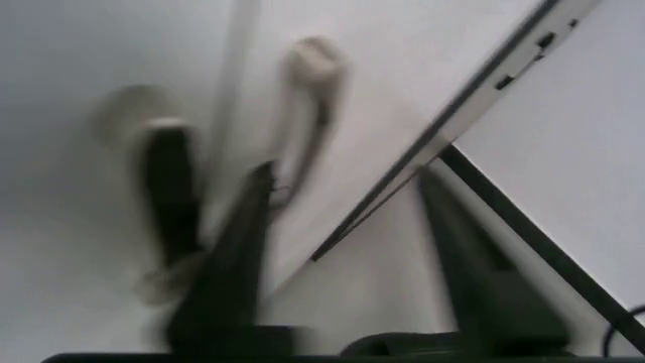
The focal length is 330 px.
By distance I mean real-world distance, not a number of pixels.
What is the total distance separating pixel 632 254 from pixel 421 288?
53.2cm

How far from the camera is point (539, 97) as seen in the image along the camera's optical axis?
0.824 metres

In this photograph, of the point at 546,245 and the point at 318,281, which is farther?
the point at 546,245

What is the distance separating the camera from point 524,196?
3.135 ft

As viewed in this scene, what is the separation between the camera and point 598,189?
829 mm

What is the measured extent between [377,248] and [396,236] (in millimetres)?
77

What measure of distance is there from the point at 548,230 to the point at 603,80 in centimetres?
43.3

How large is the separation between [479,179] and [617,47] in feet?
1.484

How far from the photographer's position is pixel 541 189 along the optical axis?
917 mm

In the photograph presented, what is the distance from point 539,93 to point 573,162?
0.672 ft

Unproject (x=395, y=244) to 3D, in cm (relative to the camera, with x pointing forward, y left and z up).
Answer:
(86.8, -20.1, -15.5)

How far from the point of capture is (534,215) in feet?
3.141

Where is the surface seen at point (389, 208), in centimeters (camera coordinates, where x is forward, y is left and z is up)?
(92.4, -19.7, -6.2)

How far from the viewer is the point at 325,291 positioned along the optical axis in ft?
2.435

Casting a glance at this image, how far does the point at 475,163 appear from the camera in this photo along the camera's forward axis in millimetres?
1005

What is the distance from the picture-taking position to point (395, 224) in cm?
90.3

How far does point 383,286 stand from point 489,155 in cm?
51.4

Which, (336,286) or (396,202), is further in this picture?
(396,202)

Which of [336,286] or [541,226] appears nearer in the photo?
[336,286]

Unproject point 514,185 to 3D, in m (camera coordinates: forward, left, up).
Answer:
(0.962, -0.579, 0.003)

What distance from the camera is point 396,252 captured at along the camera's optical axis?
0.856 m
